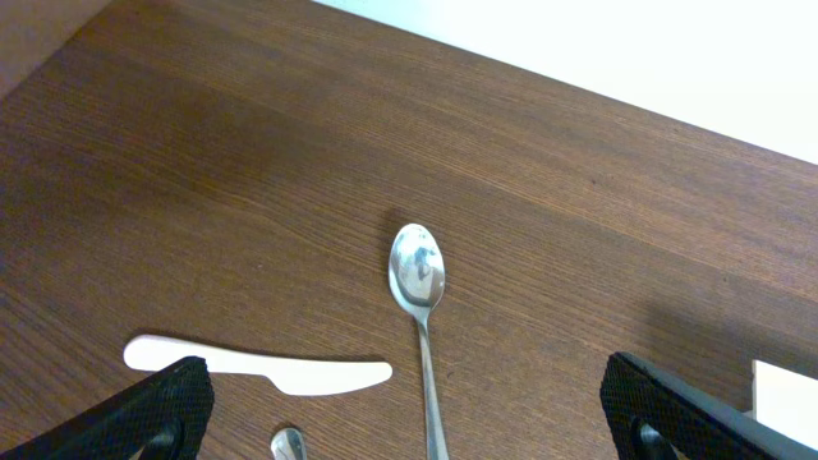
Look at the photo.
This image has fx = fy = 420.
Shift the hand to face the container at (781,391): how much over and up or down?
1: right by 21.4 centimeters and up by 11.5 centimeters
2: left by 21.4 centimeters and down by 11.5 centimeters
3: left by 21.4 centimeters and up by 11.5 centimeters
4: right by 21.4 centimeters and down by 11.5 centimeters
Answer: 4
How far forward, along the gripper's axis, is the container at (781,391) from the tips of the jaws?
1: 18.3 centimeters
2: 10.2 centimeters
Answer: 2
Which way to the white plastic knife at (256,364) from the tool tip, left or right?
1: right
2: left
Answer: 2
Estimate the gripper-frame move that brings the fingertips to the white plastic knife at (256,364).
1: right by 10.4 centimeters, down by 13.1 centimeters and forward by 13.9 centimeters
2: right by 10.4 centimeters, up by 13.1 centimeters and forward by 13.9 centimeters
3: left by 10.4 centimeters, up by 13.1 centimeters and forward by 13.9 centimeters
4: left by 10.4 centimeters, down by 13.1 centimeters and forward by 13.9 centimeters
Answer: 4
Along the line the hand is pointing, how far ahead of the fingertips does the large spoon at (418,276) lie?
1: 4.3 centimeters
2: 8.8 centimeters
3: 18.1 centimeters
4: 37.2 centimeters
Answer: 3
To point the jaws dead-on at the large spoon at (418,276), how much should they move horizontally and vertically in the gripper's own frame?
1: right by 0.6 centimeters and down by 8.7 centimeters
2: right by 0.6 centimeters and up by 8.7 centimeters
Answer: 1
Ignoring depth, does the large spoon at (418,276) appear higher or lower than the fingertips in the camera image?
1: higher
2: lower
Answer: 1
